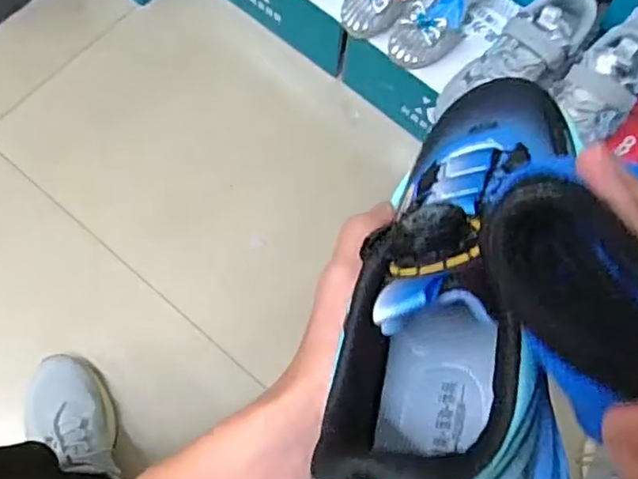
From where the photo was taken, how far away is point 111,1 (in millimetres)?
1078

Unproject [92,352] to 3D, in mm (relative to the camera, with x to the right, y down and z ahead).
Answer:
(-316, 159, 848)

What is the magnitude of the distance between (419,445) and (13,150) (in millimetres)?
928

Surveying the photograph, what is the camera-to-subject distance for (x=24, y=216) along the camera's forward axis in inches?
36.95

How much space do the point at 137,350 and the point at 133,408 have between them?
0.079 metres

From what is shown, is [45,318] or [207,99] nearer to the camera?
[45,318]

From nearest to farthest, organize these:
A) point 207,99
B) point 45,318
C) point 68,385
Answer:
point 68,385, point 45,318, point 207,99

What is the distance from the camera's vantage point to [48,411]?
755mm

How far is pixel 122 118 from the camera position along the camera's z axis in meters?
1.063

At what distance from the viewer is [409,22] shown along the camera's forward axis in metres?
0.915

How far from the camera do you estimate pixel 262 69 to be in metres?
1.087

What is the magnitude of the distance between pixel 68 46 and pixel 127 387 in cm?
57.9

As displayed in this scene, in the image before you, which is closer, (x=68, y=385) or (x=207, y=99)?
(x=68, y=385)

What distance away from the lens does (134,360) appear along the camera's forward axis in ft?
2.781

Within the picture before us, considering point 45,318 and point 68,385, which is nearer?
point 68,385

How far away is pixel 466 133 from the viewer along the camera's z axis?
0.303 metres

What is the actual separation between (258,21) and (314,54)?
0.115 meters

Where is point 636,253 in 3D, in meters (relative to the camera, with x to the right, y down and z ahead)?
(0.085, 0.005, 0.174)

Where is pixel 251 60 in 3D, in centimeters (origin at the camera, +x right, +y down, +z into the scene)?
(-11.6, -29.5, 109.1)

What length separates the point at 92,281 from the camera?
34.91 inches

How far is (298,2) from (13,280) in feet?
1.943

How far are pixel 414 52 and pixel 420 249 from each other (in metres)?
0.750

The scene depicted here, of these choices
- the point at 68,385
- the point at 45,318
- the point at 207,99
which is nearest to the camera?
the point at 68,385
